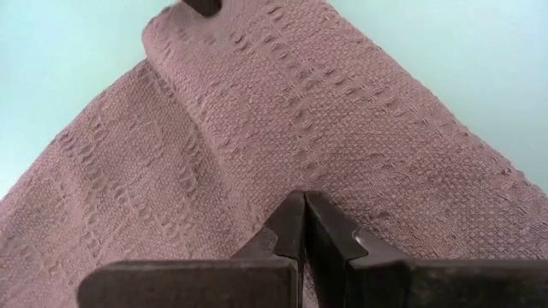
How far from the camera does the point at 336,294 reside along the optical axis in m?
0.066

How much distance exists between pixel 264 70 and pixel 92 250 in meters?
0.139

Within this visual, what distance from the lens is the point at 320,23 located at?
0.137 m

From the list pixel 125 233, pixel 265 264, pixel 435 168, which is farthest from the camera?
pixel 125 233

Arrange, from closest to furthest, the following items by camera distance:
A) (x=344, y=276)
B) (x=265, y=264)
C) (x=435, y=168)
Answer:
(x=265, y=264) → (x=344, y=276) → (x=435, y=168)

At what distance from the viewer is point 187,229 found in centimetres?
14.2

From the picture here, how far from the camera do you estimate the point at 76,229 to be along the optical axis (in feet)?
0.536

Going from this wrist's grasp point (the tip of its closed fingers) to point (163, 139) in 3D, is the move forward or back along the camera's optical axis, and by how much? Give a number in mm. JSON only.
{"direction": "forward", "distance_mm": 49}

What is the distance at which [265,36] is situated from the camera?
14.3 cm

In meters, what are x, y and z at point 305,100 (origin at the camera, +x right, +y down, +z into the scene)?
(0.013, -0.026, 0.127)

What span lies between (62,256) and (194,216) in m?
0.092

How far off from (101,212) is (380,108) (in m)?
0.161

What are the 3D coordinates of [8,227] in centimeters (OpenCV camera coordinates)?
(-16.5, 4.4, 17.0)

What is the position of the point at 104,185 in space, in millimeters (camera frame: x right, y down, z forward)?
(-102, 17, 163)

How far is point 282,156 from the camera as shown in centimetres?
12.6

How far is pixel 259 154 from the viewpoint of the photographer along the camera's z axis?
0.428 feet

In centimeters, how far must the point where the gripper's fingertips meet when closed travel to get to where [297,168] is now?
1.9

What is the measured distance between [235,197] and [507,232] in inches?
4.32

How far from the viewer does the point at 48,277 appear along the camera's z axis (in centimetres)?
16.3

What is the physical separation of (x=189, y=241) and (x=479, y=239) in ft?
0.411

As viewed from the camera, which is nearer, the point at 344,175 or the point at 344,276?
the point at 344,276

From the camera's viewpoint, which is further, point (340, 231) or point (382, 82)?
point (382, 82)

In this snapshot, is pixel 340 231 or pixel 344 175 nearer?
pixel 340 231

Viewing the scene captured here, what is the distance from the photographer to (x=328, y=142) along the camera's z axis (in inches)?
4.70

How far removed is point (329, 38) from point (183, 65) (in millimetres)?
81

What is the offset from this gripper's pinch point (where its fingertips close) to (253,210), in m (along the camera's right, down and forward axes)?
(-0.020, 0.006, 0.017)

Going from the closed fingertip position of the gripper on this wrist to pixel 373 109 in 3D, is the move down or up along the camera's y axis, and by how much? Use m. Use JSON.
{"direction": "up", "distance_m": 0.039}
